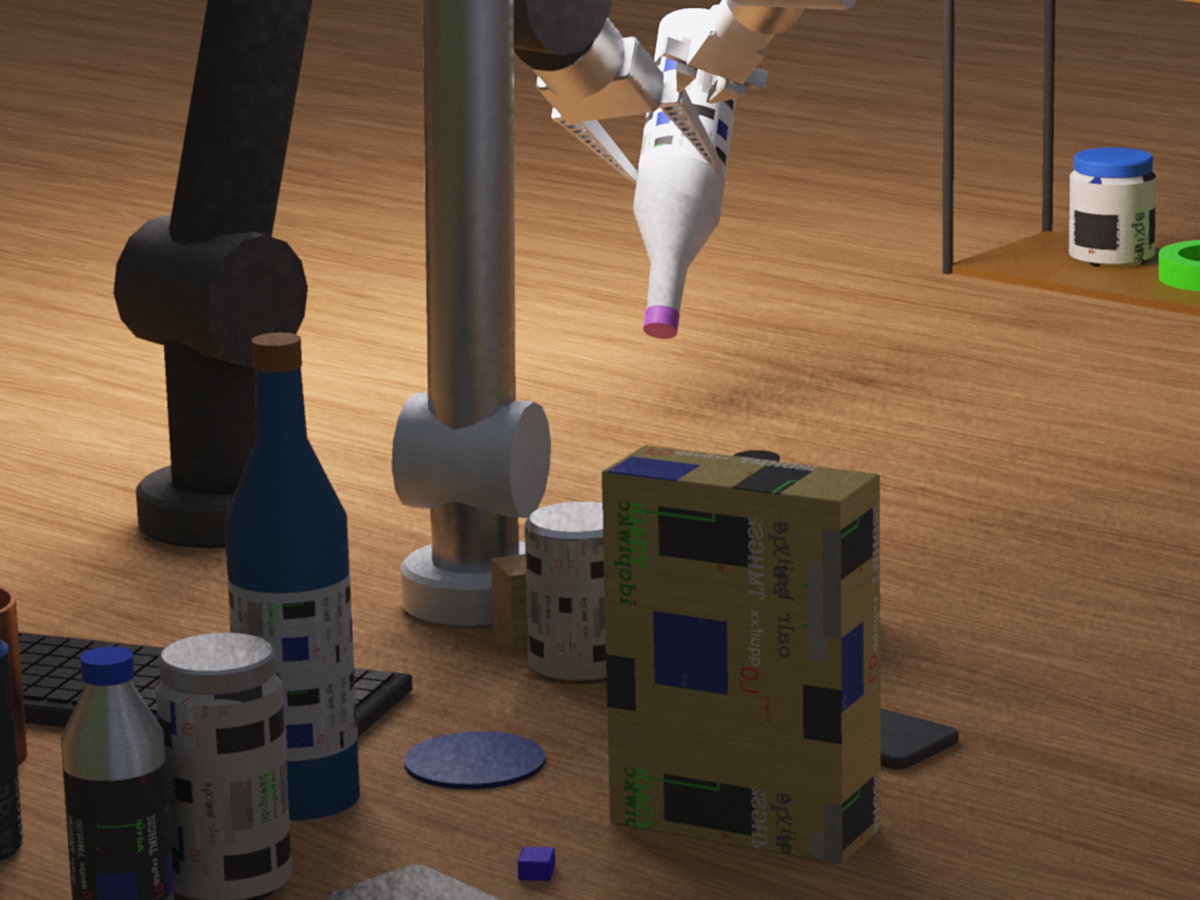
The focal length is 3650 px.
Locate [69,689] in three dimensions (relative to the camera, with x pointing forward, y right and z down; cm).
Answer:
(246.7, -35.8, 16.2)

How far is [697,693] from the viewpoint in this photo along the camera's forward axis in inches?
86.98

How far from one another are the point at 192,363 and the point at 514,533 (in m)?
0.32

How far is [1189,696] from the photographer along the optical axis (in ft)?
8.04

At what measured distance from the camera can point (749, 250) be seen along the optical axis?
144.69 inches

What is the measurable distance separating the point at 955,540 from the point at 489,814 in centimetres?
62.1

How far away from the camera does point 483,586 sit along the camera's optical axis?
2.60 metres

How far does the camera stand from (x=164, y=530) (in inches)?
110.59

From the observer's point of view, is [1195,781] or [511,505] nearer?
[1195,781]

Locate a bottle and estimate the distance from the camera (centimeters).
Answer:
(296,584), 223.7 centimeters

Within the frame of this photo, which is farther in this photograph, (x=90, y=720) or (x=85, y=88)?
(x=85, y=88)

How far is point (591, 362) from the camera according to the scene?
3.29 m

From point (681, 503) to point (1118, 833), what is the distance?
340mm

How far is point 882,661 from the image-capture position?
8.297 feet

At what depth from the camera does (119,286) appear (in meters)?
2.81

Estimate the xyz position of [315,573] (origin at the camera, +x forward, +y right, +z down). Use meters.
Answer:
(2.240, -0.174, 0.076)

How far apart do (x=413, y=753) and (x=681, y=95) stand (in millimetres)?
865

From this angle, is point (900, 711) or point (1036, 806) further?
point (900, 711)

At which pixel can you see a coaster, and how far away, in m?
[475, 760], 2.360 m
